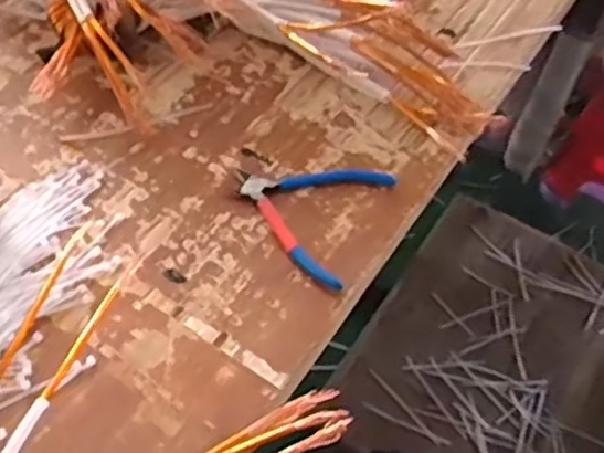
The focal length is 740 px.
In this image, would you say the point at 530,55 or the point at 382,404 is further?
the point at 382,404

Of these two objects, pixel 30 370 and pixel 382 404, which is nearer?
pixel 30 370

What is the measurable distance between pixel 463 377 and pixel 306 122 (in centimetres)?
66.0

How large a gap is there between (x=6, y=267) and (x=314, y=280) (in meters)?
0.251

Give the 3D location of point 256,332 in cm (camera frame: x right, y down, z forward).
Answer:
(-3.6, 8.3, 58.9)

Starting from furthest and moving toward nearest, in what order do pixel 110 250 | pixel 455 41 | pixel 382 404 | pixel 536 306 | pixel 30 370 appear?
1. pixel 536 306
2. pixel 382 404
3. pixel 455 41
4. pixel 110 250
5. pixel 30 370

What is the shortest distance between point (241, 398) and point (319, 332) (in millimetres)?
84

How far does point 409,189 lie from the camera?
2.279ft

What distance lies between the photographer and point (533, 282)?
1364 mm

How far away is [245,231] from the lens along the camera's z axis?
2.133ft

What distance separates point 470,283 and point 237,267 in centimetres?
80.6

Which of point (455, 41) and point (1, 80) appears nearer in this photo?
point (1, 80)

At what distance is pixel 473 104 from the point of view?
0.748 m

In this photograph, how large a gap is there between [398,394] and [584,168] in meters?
0.694

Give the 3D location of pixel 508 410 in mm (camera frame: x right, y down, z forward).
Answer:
(324, 290, 1209)

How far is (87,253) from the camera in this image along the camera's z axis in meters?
0.622

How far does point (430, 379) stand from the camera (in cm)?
123.1

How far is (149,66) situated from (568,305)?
892mm

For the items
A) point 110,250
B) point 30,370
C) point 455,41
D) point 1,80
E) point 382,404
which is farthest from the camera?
point 382,404

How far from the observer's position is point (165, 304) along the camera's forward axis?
23.65 inches

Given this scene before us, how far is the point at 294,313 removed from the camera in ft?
1.972

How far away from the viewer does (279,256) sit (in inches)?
25.00

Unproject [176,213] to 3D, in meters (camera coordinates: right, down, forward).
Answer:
(-0.113, -0.011, 0.660)
